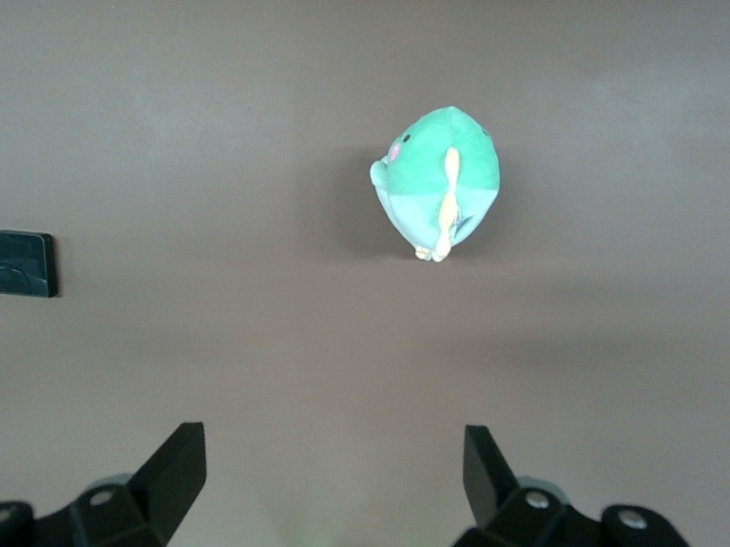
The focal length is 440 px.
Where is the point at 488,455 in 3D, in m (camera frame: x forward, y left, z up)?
(0.125, -0.034, -0.051)

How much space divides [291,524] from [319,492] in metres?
0.072

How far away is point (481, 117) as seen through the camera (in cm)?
52.7

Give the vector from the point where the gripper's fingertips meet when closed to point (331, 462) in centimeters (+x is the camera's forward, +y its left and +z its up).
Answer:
(46.7, 4.2, -20.8)

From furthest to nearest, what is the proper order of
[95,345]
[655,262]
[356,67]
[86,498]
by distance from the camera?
[95,345] > [655,262] > [356,67] > [86,498]

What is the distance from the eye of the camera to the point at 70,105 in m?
0.539

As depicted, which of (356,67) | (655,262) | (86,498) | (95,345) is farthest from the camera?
(95,345)

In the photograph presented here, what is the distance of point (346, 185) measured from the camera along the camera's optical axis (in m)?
0.549

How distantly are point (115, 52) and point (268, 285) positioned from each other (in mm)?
334

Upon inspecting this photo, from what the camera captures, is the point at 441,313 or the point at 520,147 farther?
the point at 441,313

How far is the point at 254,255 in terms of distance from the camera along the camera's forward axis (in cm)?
57.1

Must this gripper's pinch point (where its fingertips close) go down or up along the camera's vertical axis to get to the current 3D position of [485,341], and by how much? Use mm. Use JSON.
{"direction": "down", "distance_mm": 28}

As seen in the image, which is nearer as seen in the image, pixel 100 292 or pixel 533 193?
pixel 533 193

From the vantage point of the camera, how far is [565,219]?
549mm

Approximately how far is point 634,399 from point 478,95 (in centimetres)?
45.4

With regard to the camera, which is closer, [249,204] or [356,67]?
[356,67]

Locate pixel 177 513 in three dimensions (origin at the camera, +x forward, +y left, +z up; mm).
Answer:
(126, 55, -69)

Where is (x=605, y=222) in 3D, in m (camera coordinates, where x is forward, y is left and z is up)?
(0.548, -0.296, 0.066)

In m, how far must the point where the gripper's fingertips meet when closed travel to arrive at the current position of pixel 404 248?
0.414

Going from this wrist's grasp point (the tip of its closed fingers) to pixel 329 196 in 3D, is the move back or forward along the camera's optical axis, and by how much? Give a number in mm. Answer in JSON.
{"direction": "forward", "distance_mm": 389}

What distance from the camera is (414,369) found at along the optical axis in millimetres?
597

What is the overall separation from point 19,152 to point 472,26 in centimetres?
57.9

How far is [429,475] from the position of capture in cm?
63.0

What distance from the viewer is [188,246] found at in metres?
0.572

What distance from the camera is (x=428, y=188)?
0.375 m

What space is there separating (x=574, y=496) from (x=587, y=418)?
12.3 cm

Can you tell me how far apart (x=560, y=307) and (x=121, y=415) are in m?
0.626
